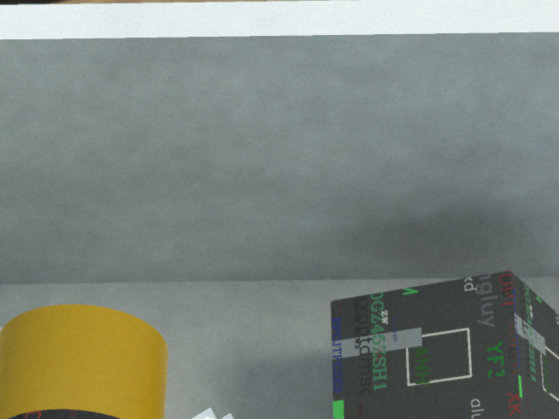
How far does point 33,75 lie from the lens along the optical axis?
518 mm

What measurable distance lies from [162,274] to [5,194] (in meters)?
0.10

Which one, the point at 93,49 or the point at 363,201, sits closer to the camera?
the point at 93,49

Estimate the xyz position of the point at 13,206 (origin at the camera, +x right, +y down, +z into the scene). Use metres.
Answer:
(-0.098, -0.001, 0.618)

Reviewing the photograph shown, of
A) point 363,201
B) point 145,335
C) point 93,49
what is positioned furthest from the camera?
point 363,201

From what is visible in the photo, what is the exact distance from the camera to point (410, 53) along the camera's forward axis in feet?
1.67

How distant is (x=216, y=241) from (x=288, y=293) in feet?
0.18

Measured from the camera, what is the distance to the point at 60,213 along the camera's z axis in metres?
0.62

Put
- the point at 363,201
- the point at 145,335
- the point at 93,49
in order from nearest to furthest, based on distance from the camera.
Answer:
the point at 93,49 < the point at 145,335 < the point at 363,201

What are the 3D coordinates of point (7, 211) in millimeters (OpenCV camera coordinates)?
(-101, 1, 622)

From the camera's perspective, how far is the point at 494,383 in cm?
58.9

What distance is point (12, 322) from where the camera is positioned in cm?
57.5

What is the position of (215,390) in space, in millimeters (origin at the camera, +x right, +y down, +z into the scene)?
(-26, 73, 680)

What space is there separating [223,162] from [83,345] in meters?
0.08

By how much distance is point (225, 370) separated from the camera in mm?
683

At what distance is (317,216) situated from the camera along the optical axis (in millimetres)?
630

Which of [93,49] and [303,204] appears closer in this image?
[93,49]

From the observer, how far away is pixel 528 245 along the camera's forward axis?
0.66 metres

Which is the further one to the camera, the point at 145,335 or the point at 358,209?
the point at 358,209

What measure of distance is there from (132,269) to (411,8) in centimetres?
22.4

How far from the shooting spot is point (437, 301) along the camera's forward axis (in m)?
0.61

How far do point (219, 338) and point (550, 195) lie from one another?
0.509ft

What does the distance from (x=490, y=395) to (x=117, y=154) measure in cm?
15.4
